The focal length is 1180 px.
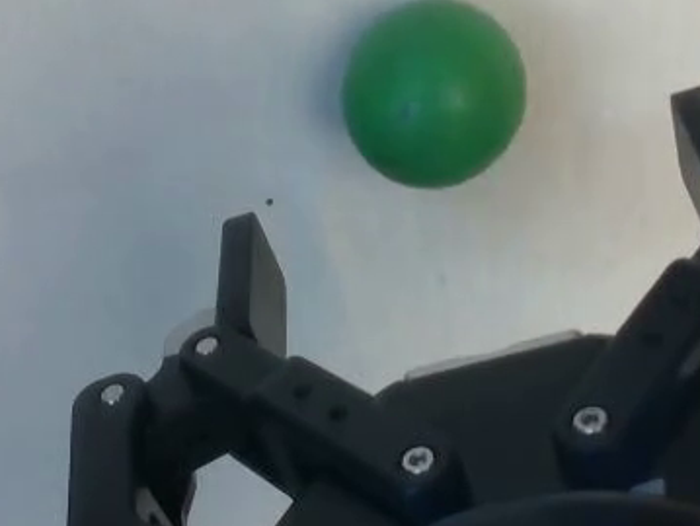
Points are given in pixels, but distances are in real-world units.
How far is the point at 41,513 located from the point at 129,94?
181mm

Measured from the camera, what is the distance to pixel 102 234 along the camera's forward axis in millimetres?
345

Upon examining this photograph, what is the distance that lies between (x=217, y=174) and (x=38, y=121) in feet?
0.164

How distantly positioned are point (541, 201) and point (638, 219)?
0.092 ft

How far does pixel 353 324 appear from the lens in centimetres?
36.2

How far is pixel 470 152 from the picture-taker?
28.1 centimetres

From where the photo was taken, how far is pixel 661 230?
1.108 feet

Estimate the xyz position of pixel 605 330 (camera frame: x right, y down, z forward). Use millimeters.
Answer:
(77, 20, 360)

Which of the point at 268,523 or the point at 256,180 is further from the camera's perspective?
the point at 268,523

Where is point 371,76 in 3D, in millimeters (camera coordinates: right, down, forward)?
(5, -43, 278)

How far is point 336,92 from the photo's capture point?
1.031 ft

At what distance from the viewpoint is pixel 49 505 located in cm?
42.1

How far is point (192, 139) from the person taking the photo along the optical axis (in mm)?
324

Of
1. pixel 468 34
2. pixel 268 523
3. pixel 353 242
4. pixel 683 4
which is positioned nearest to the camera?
pixel 468 34

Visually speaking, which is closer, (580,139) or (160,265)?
(580,139)

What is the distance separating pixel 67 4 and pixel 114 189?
5.6 centimetres

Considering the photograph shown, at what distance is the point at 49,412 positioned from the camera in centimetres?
39.1

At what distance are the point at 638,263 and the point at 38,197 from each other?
0.567ft

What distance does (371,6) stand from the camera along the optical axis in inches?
11.77

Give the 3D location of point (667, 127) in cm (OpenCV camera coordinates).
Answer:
(8.3, -3.5, 31.7)

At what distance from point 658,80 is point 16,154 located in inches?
6.79

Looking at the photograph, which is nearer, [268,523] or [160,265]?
[160,265]

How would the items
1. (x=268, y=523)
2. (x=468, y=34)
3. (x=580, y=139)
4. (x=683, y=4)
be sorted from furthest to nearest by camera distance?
(x=268, y=523) > (x=580, y=139) > (x=683, y=4) > (x=468, y=34)
